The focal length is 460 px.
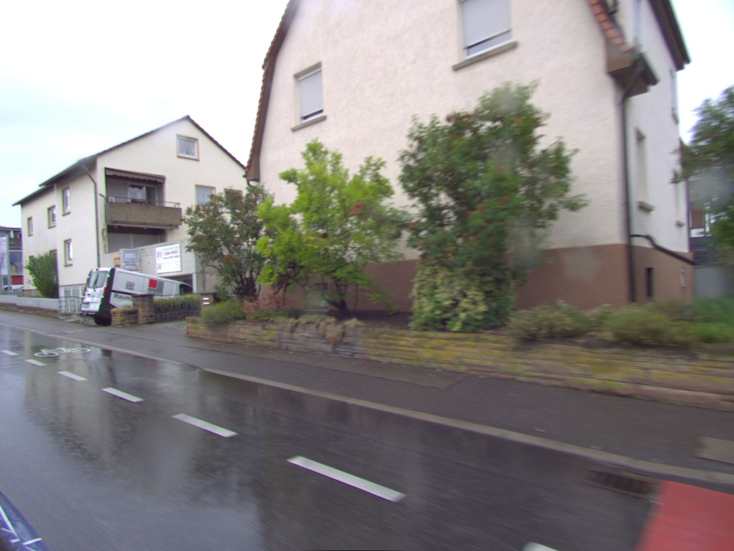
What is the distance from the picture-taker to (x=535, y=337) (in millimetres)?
5634

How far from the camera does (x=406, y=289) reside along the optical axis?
9.71 metres

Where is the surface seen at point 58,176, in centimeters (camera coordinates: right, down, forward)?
(-1630, -510, 2384)

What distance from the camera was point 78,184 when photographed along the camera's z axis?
78.4 ft

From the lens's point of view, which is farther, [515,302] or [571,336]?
[515,302]

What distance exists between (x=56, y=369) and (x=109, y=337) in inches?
738

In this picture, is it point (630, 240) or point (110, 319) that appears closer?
point (630, 240)

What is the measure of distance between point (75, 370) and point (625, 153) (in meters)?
26.8

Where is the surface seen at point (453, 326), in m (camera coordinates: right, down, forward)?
(1.24, 0.71, 6.59)

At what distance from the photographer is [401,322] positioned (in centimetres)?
787

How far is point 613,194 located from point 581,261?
110cm

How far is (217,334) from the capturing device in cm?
1027

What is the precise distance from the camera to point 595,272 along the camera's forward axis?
24.3ft

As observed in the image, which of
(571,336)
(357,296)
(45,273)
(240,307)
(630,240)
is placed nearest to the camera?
(571,336)

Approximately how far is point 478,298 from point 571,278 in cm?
198

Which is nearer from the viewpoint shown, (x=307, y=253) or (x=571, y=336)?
(x=571, y=336)

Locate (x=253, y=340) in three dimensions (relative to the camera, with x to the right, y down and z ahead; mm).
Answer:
(-2341, 1311, 9418)

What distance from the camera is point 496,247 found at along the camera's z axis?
5.97 meters

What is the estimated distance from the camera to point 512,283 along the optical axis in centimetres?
694

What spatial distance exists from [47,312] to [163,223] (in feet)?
23.5

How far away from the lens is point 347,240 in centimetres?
804

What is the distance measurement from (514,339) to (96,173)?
22992 millimetres

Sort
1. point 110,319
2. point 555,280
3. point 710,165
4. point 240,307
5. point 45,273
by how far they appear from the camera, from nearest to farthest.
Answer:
point 710,165 → point 555,280 → point 240,307 → point 110,319 → point 45,273
